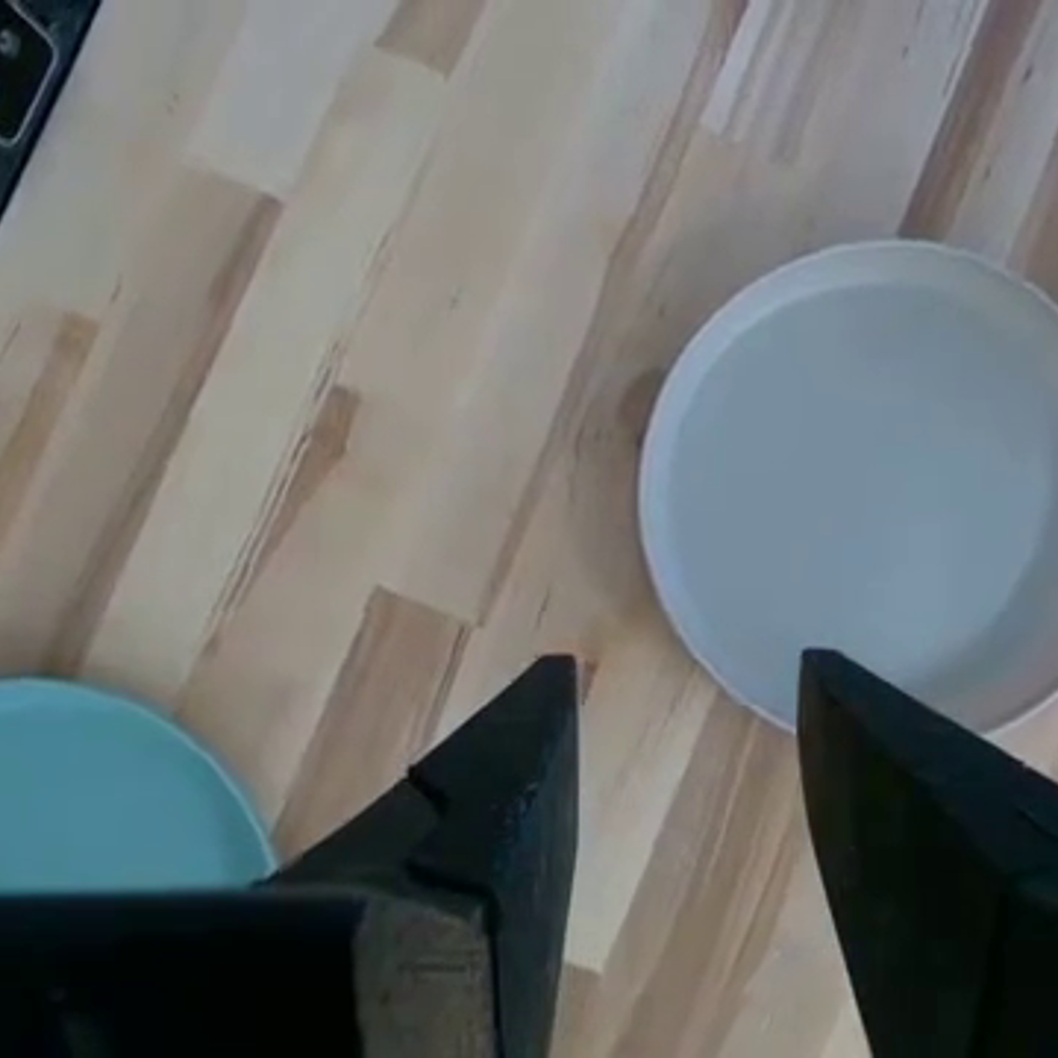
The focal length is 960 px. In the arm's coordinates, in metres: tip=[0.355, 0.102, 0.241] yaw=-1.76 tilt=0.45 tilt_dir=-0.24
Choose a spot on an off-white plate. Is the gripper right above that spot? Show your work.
Off-white plate: at (889, 489)
Where the gripper would land: (611, 642)
Error right in the image ≈ 0.106 m
Error up in the image ≈ 0.059 m
Image right, in the arm's axes = (cos(yaw), sin(yaw)) = (cos(-1.76), sin(-1.76)) = (-0.188, -0.982)
Image up, in the arm's axes = (-sin(yaw), cos(yaw)) = (0.982, -0.188)
Move = error right × image right + error up × image up = 0.106 × (-0.188, -0.982) + 0.059 × (0.982, -0.188) = (0.038, -0.115) m
Target = tip + move = (0.355, 0.102) + (0.038, -0.115) = (0.393, -0.013) m
Length of the move = √(0.038² + (-0.115)²) = 0.121 m
Lined up (within 0.02 m)? 0.121 ≥ 0.02, so no
